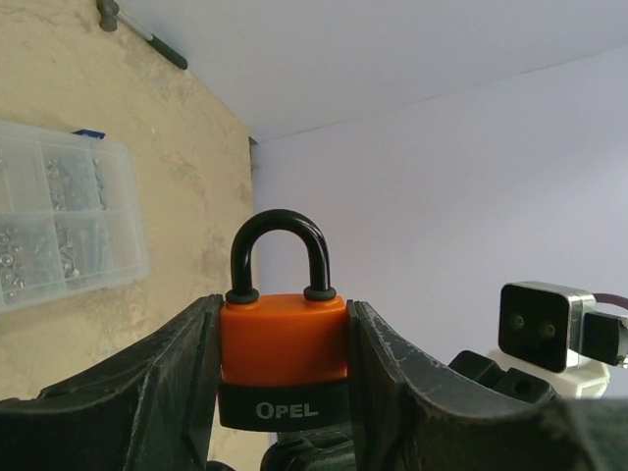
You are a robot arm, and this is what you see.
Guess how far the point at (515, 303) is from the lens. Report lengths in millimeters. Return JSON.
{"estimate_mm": 234}
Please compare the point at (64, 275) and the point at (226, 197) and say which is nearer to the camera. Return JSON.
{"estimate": "point at (64, 275)"}
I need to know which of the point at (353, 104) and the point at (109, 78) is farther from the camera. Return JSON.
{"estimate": "point at (353, 104)"}
